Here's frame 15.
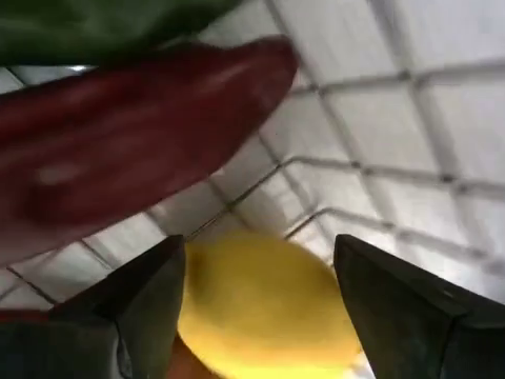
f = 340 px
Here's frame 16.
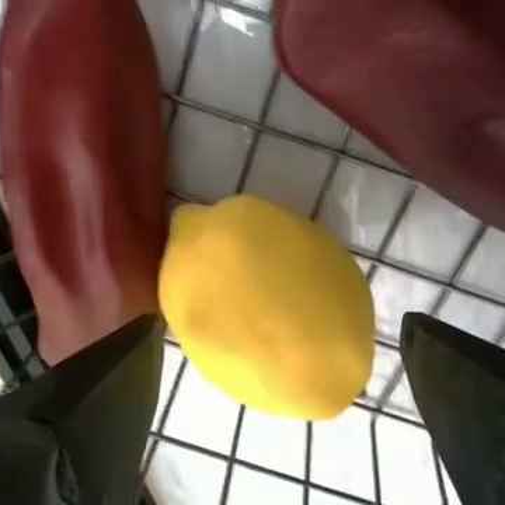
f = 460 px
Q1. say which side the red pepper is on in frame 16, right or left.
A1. left

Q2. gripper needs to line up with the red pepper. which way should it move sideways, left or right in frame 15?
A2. left

